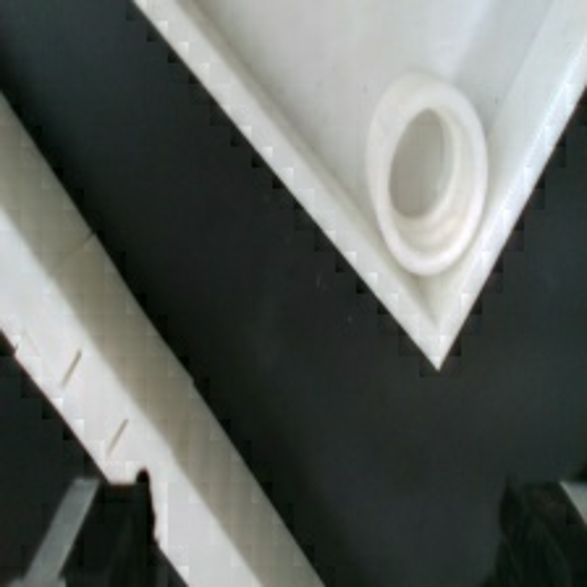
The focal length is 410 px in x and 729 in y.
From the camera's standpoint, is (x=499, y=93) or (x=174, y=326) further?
(x=174, y=326)

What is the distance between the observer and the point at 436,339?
136mm

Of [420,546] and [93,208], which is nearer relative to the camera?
[93,208]

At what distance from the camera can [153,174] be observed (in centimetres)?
15.7

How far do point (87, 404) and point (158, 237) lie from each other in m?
0.043

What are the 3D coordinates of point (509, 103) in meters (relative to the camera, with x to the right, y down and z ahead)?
(0.074, -0.036, 0.144)

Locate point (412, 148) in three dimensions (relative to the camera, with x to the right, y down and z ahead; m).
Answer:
(0.042, -0.029, 0.151)

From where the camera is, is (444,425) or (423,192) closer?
(423,192)

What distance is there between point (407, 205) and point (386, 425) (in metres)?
0.056

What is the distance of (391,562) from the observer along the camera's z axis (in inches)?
7.55

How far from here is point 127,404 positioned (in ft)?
0.468

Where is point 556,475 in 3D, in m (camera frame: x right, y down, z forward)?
(0.114, 0.046, 0.182)

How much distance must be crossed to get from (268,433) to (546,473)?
122 mm

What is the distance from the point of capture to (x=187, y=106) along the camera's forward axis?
0.499 ft

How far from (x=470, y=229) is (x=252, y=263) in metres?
0.080

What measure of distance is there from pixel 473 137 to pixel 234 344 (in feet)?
0.326

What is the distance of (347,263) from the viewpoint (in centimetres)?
16.4

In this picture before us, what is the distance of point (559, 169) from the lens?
155 mm

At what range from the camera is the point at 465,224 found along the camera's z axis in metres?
0.132

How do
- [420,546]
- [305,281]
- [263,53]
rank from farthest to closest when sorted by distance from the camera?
[420,546] → [305,281] → [263,53]

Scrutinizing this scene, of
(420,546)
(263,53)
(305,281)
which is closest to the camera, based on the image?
(263,53)

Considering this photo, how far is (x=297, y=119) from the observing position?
149 millimetres

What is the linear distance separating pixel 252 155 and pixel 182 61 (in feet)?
0.102
